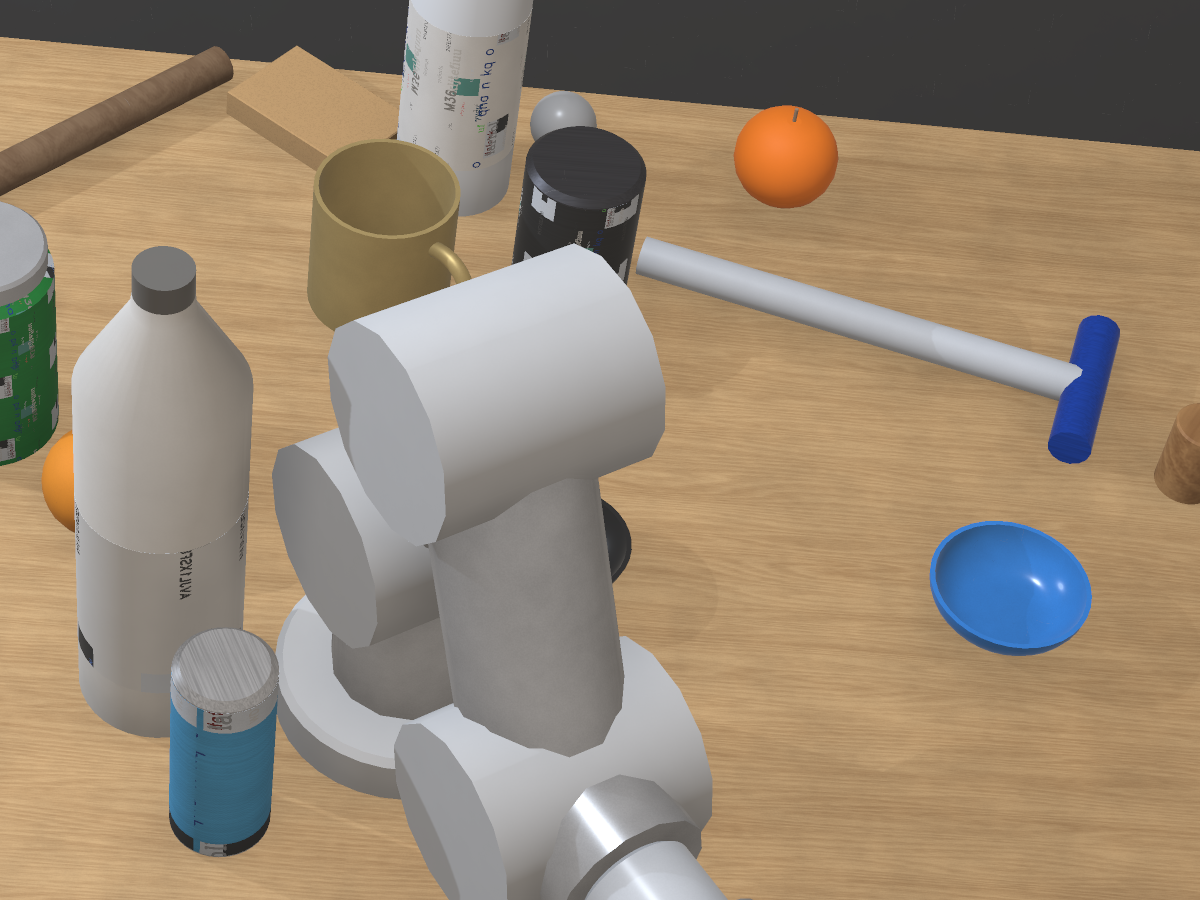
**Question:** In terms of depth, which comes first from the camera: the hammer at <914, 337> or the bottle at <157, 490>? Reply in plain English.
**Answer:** Should be the bottle.

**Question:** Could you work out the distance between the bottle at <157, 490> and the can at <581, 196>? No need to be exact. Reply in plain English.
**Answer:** I get 0.4 m.

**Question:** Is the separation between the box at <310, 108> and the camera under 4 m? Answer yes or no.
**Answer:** yes

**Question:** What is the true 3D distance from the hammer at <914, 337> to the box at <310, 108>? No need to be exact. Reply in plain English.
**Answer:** Best guess: 0.4 m.

